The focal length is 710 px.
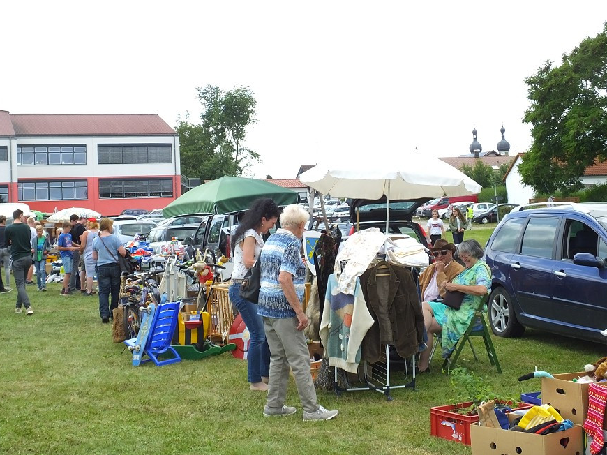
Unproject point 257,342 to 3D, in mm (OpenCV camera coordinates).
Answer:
(-450, 1128, 6946)

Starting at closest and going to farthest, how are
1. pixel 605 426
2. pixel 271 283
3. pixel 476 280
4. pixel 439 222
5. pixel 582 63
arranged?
pixel 605 426 < pixel 271 283 < pixel 476 280 < pixel 439 222 < pixel 582 63

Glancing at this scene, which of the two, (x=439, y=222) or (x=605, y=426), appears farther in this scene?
(x=439, y=222)

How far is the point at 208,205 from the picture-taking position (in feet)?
39.4

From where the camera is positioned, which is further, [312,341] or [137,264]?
[137,264]

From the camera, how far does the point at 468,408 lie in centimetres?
529

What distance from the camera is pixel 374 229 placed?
665 cm

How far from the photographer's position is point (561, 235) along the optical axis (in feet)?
28.4

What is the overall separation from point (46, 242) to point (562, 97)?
34847 mm

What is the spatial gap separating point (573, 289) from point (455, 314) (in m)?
1.61

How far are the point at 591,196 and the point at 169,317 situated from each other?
36106mm

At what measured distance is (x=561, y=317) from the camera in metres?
8.33

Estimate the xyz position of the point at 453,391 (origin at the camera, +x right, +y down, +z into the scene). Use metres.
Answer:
(1.39, 1.52, 6.60)

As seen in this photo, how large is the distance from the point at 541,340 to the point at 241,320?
3.90 metres

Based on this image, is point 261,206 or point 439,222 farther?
point 439,222

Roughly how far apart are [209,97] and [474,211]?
110 ft

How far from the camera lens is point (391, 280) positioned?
637 cm

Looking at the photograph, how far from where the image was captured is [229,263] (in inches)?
390

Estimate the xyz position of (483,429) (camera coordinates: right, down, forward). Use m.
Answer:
(1.17, 1.31, 4.66)

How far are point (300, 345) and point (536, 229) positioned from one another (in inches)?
185

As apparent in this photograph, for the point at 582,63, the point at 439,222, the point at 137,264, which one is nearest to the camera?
the point at 137,264

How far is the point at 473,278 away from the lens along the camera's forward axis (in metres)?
7.51

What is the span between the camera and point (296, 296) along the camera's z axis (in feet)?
18.5
